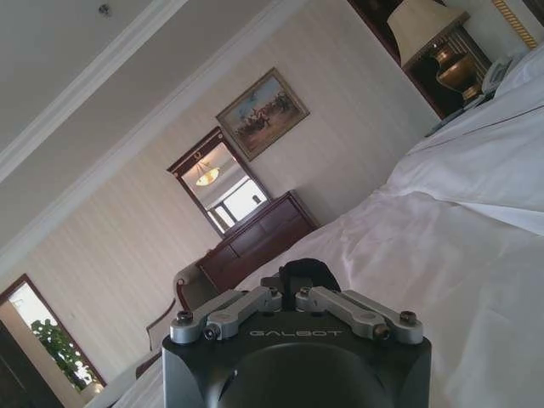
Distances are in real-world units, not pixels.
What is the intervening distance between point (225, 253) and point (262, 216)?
512 millimetres

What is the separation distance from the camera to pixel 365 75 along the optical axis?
10.792 ft

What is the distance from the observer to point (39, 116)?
2703 millimetres

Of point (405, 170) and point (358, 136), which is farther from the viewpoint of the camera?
point (358, 136)

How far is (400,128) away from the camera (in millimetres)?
3281

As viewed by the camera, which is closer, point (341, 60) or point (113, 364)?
point (341, 60)

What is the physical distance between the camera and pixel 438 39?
75.63 inches

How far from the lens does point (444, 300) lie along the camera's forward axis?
0.34 meters

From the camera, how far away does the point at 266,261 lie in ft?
10.21

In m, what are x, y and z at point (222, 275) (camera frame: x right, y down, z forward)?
(-0.438, 0.668, 3.208)

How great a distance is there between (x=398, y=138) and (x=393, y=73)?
2.065 feet

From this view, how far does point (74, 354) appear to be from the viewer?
4206 mm

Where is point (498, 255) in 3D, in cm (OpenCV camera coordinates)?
(24.0, 5.1, 34.4)

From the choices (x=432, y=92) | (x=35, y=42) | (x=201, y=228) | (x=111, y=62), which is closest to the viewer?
(x=35, y=42)

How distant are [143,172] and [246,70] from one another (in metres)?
1.60

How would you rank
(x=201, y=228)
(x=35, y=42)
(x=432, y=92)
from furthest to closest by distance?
1. (x=201, y=228)
2. (x=432, y=92)
3. (x=35, y=42)

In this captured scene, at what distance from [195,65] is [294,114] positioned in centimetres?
113.4

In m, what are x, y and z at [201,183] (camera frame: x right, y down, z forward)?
(-0.726, -0.253, 3.629)

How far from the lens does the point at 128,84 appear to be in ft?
9.69

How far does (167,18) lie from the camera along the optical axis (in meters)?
2.56

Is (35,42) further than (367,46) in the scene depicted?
No

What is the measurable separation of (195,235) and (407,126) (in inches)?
97.76

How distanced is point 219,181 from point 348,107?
1534 mm
